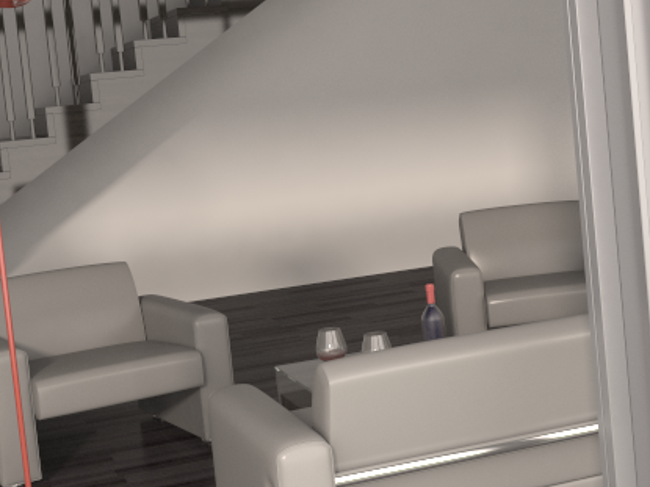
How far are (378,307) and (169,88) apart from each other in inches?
87.5

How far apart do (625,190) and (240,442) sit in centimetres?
130

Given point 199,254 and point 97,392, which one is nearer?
point 97,392

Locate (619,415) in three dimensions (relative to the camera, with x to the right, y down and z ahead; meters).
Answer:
(0.70, 0.41, 3.27)

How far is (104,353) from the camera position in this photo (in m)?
5.75

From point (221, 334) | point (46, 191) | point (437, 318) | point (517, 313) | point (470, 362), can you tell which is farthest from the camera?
point (46, 191)

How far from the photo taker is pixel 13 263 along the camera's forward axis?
30.9 feet

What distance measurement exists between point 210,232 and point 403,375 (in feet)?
20.7

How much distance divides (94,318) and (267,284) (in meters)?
3.86

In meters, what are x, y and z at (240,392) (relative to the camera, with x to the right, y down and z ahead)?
(-0.24, 0.43, 4.10)

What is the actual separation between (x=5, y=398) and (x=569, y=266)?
9.18 feet

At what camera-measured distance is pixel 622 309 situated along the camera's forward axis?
3257 millimetres

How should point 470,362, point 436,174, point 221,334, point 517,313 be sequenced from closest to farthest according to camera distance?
1. point 470,362
2. point 221,334
3. point 517,313
4. point 436,174

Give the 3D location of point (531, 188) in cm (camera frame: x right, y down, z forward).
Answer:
(156, -41, 1041)

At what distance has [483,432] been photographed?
369 cm

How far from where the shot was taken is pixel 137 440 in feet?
19.6

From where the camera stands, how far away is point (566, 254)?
6768 millimetres

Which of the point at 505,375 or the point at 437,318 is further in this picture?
the point at 437,318

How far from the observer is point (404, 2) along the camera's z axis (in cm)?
1001

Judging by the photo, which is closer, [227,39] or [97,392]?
[97,392]

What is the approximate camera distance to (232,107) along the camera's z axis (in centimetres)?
973

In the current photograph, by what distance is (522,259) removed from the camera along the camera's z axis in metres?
6.76

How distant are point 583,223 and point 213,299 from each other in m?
6.61
